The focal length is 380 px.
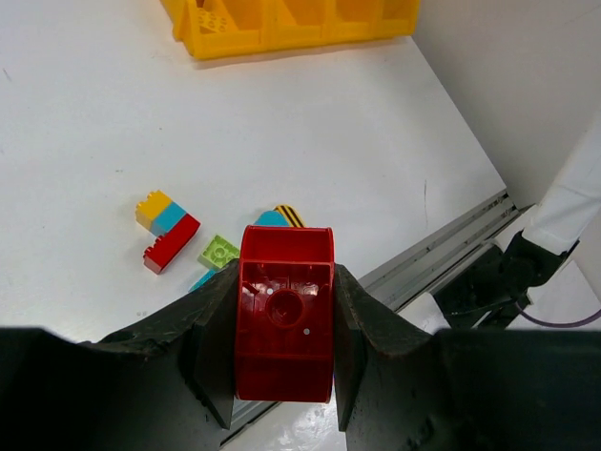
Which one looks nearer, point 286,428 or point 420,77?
point 286,428

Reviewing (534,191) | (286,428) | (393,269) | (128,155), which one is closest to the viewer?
(286,428)

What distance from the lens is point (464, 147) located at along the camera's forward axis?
2.408ft

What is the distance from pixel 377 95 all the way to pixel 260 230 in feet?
1.958

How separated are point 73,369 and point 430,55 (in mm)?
937

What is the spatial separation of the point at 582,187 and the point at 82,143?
55.3 centimetres

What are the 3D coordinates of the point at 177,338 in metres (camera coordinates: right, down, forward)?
(-0.023, 0.022, 0.071)

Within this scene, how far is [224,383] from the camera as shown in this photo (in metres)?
0.110

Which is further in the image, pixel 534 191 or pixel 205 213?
pixel 534 191

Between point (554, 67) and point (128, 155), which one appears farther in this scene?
point (554, 67)

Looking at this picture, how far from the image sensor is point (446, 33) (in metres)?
0.787

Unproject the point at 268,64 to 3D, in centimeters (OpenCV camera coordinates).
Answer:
(-4.9, -24.8, 57.7)

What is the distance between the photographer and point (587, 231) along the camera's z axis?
2.322 ft

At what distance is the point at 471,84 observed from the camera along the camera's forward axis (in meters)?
0.781

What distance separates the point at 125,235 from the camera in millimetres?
392

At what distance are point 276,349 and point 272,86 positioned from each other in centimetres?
50.6

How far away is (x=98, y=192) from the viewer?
15.59 inches

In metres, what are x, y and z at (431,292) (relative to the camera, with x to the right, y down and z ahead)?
(0.194, 0.099, 0.550)

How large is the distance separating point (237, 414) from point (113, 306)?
16.6 cm

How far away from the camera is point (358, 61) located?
0.680 metres

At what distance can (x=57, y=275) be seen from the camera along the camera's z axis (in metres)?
0.352

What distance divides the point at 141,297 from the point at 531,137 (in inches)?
29.40

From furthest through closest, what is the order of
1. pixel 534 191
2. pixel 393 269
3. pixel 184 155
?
1. pixel 534 191
2. pixel 393 269
3. pixel 184 155
